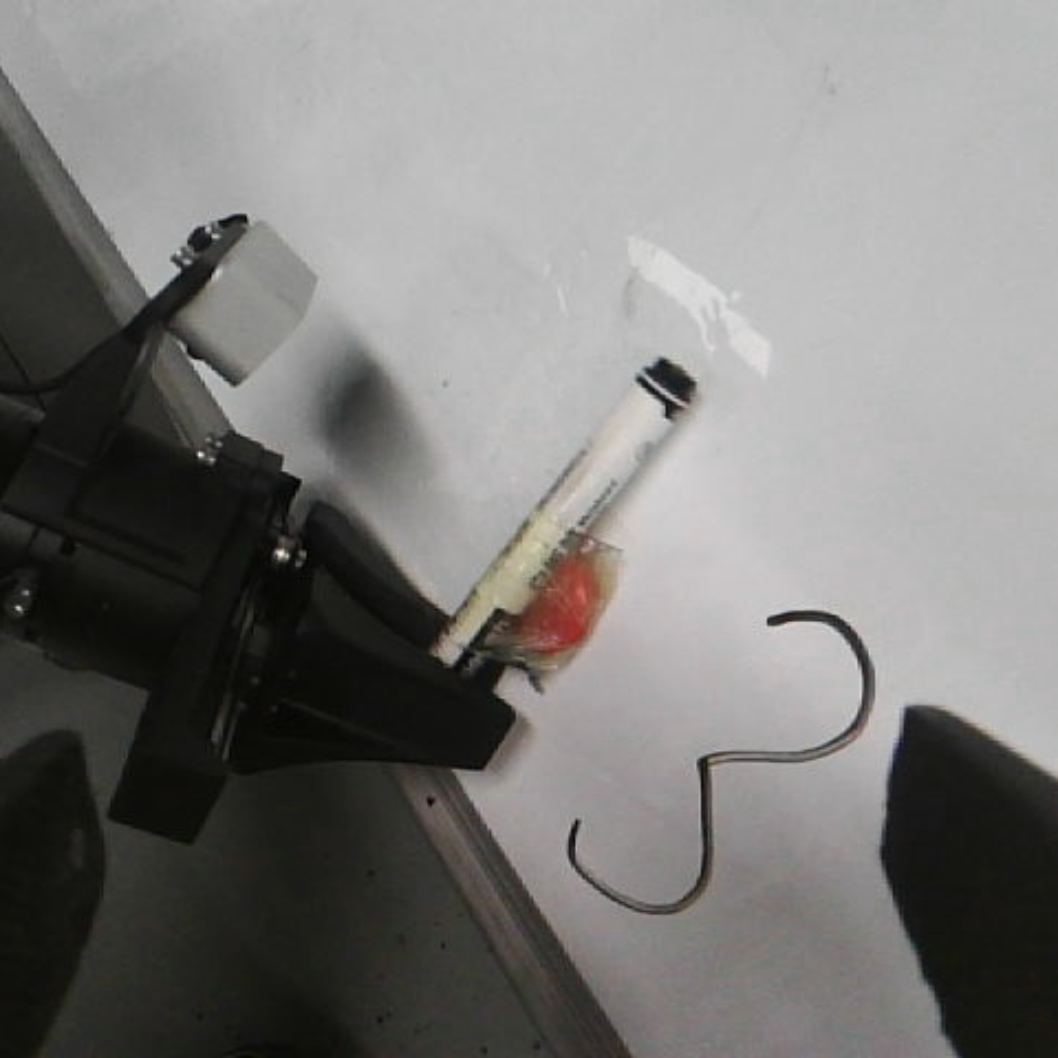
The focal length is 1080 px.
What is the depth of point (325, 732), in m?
0.274
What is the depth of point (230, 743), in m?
0.267
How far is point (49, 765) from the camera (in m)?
0.103
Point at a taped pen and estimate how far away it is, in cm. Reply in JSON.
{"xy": [642, 419], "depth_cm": 29.0}
